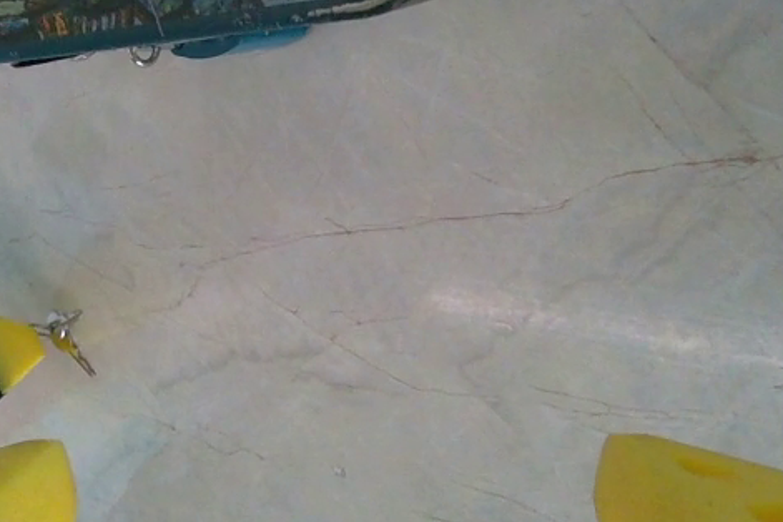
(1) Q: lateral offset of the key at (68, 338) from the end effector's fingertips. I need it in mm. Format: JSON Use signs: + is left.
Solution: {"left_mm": 120}
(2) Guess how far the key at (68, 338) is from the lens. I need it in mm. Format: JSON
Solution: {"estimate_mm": 303}
